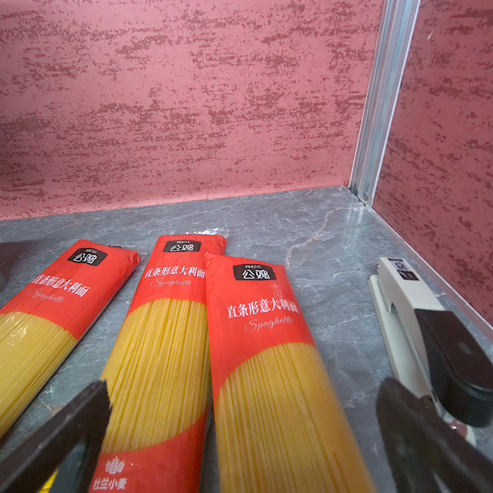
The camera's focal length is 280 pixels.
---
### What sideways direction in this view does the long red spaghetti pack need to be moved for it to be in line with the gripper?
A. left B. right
B.

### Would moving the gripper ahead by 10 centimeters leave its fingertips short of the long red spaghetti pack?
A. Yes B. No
B.

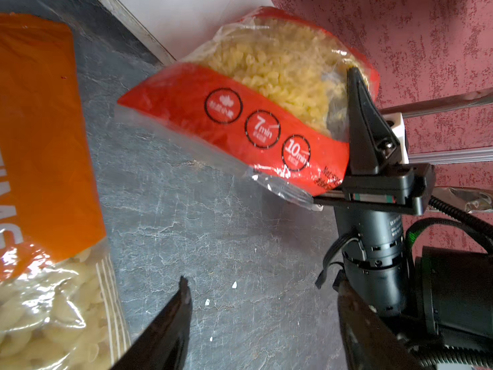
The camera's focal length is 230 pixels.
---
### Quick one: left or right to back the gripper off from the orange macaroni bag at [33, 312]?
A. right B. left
A.

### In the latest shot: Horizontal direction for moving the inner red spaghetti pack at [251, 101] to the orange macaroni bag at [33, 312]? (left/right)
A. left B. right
A.

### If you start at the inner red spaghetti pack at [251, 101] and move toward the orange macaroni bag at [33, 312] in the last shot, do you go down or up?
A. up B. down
B.

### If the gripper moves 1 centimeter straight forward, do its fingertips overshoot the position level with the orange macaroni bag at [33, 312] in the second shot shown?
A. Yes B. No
B.

